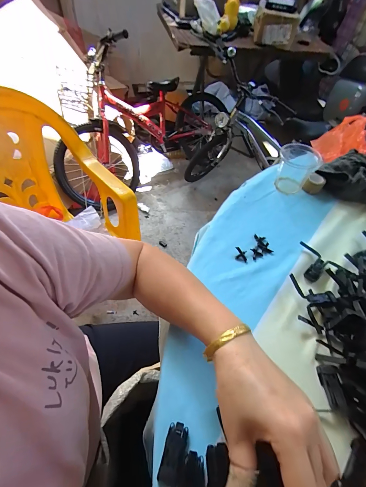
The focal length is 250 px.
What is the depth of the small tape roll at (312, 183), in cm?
48.8
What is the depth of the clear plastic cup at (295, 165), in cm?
48.0
